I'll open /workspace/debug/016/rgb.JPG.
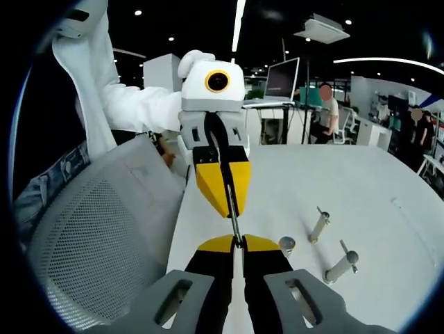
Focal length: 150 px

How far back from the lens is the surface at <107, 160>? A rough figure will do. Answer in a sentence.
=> Measured from the camera, the surface at <107, 160> is 7 inches away.
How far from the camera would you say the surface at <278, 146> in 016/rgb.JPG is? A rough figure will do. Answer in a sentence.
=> The surface at <278, 146> in 016/rgb.JPG sits 23 inches from the camera.
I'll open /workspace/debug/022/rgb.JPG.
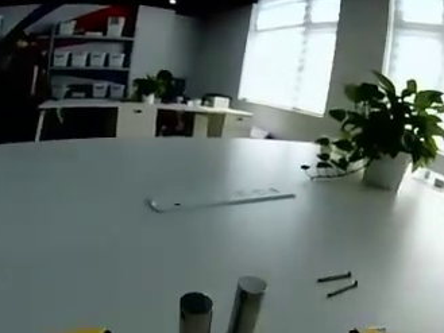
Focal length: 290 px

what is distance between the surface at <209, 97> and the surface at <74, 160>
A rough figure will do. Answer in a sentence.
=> A straight line from the surface at <209, 97> to the surface at <74, 160> would be 139 inches long.
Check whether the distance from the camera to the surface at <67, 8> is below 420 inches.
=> yes
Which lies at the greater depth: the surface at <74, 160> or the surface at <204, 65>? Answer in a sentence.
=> Comparing the surface at <204, 65> and the surface at <74, 160>, the more distant object is the surface at <204, 65>.
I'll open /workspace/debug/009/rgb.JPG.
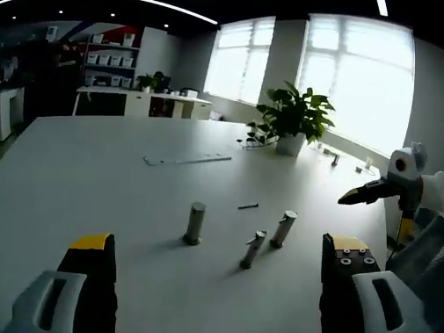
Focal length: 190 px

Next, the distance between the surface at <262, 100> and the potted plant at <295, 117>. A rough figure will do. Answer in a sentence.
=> The Euclidean distance from the surface at <262, 100> to the potted plant at <295, 117> measures 90 inches.
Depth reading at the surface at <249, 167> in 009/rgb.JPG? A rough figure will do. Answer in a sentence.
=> The surface at <249, 167> in 009/rgb.JPG lies at roughly 24 inches from the camera.
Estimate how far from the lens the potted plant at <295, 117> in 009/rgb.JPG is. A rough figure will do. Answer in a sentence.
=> By my estimate, the potted plant at <295, 117> in 009/rgb.JPG is 32 inches from the camera.
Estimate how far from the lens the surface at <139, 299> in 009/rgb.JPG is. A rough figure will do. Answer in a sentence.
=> Measured from the camera, the surface at <139, 299> in 009/rgb.JPG is 6 inches away.
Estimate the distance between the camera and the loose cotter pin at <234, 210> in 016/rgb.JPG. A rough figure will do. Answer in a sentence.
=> From where the picture was taken, the loose cotter pin at <234, 210> in 016/rgb.JPG is about 4 inches away.
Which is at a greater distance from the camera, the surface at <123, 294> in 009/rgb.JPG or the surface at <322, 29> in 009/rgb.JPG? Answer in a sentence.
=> Ranking the surface at <123, 294> in 009/rgb.JPG and the surface at <322, 29> in 009/rgb.JPG by depth, the farther comes out as the surface at <322, 29> in 009/rgb.JPG.
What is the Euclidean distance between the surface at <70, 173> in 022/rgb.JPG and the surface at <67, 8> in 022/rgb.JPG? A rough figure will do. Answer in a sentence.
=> The 3D distance between the surface at <70, 173> in 022/rgb.JPG and the surface at <67, 8> in 022/rgb.JPG comes to 222 inches.
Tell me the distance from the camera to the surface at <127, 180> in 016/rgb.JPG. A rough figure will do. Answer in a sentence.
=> Along the camera's viewing axis, the surface at <127, 180> in 016/rgb.JPG is 8 inches out.
